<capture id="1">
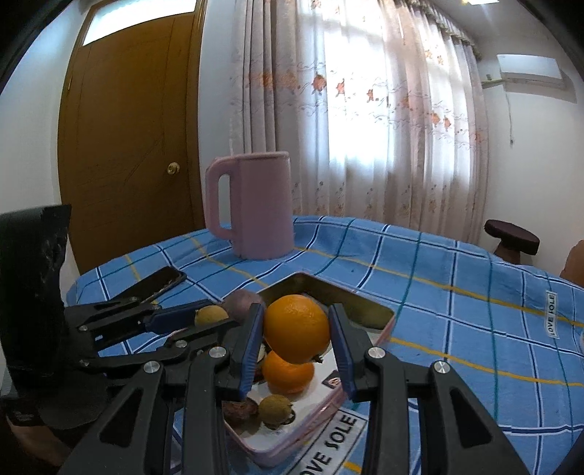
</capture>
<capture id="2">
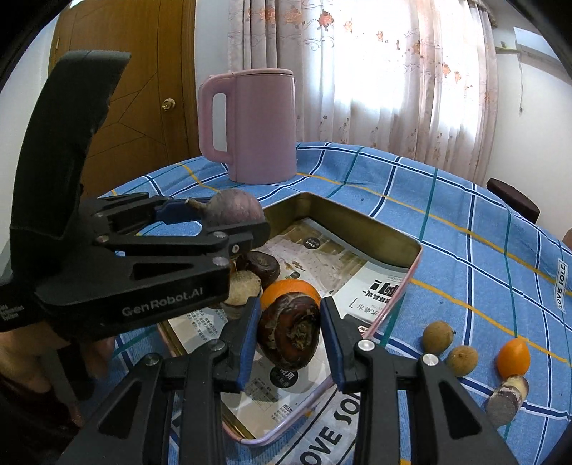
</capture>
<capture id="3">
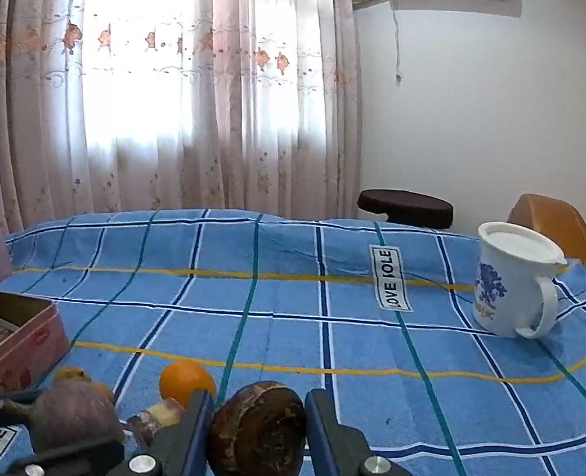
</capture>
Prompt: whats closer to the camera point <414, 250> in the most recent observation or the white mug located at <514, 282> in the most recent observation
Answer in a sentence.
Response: In the comparison between point <414, 250> in the most recent observation and the white mug located at <514, 282> in the most recent observation, the closer to the camera is the white mug located at <514, 282> in the most recent observation.

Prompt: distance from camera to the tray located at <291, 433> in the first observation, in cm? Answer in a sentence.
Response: The depth of the tray located at <291, 433> in the first observation is 10.8 cm.

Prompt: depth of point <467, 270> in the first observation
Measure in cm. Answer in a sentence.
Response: By my estimate, point <467, 270> in the first observation is 30.8 cm from the camera.

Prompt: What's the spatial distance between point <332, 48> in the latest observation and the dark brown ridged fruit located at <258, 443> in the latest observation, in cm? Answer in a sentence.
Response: The segment joining point <332, 48> in the latest observation and the dark brown ridged fruit located at <258, 443> in the latest observation has a length of 242.1 cm.

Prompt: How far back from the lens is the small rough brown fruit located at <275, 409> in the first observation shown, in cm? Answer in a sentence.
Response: The small rough brown fruit located at <275, 409> in the first observation shown sits 14.0 cm from the camera.

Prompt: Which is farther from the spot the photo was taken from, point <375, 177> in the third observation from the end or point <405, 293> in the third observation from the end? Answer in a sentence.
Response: Between point <375, 177> in the third observation from the end and point <405, 293> in the third observation from the end, the object deeper in the scene is point <375, 177> in the third observation from the end.

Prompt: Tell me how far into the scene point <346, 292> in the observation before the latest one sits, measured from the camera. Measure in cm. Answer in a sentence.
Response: Measured from the camera, point <346, 292> in the observation before the latest one is 18.7 cm away.

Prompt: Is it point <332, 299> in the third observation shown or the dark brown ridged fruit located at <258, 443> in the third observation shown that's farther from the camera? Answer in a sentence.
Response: Between the dark brown ridged fruit located at <258, 443> in the third observation shown and point <332, 299> in the third observation shown, the one that lies farther from the camera is point <332, 299> in the third observation shown.

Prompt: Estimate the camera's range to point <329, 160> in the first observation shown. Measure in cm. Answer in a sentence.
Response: The camera is separated from point <329, 160> in the first observation shown by 106.7 cm.

